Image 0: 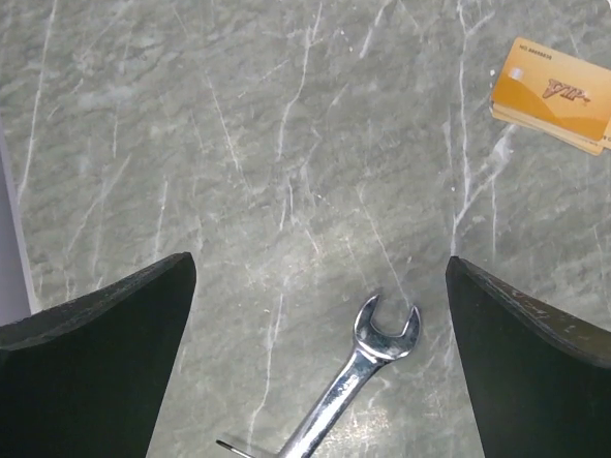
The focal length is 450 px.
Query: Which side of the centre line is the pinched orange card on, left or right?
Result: Right
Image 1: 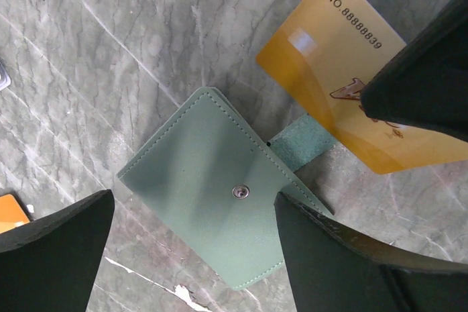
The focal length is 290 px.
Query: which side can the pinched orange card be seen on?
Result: Right
